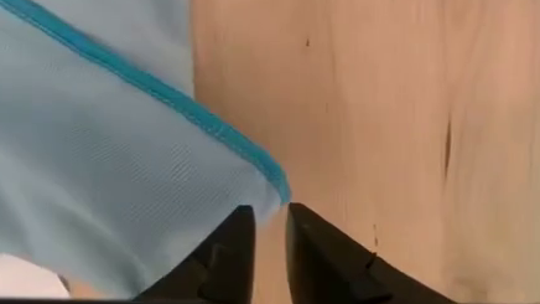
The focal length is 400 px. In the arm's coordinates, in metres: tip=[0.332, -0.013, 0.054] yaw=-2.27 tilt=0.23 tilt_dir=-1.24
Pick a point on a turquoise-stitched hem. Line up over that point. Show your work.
Turquoise-stitched hem: at (25, 10)
Going straight down, the gripper lands at: (242, 177)
Error right in the image ≈ -0.080 m
Error up in the image ≈ 0.065 m
Image right, in the arm's axes = (cos(yaw), sin(yaw)) = (cos(-2.27), sin(-2.27)) = (-0.644, -0.765)
Image up, in the arm's axes = (-sin(yaw), cos(yaw)) = (0.765, -0.644)
Move = error right × image right + error up × image up = -0.080 × (-0.644, -0.765) + 0.065 × (0.765, -0.644) = (0.101, 0.019) m
Target = tip + move = (0.332, -0.013) + (0.101, 0.019) = (0.433, 0.006) m
Length of the move = √(0.101² + 0.019²) = 0.103 m
Lined up before moving (within 0.02 m)? 0.103 ≥ 0.02, so no
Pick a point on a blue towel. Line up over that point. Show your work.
Blue towel: at (30, 145)
Going straight down, the gripper lands at: (242, 177)
Error right in the image ≈ -0.082 m
Error up in the image ≈ 0.015 m
Image right, in the arm's axes = (cos(yaw), sin(yaw)) = (cos(-2.27), sin(-2.27)) = (-0.644, -0.765)
Image up, in the arm's axes = (-sin(yaw), cos(yaw)) = (0.765, -0.644)
Move = error right × image right + error up × image up = -0.082 × (-0.644, -0.765) + 0.015 × (0.765, -0.644) = (0.064, 0.053) m
Target = tip + move = (0.332, -0.013) + (0.064, 0.053) = (0.396, 0.040) m
Length of the move = √(0.064² + 0.053²) = 0.083 m
Lined up before moving (within 0.02 m)? 0.083 ≥ 0.02, so no
